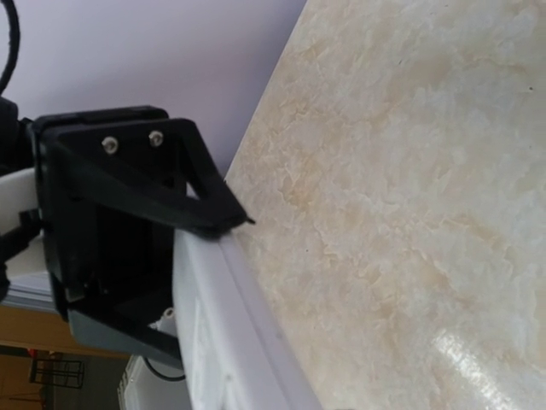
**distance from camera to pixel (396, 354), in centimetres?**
About 35.1 cm from the camera.

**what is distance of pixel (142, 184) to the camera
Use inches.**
The camera is 5.7 in from pixel (142, 184).

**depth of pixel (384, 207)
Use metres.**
It's 0.406 m away.

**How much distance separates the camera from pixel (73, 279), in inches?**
I'd say 7.1 in.

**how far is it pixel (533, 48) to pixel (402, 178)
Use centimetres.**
Somewhere around 16.0 cm.

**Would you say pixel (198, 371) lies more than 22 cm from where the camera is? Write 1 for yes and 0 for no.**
0

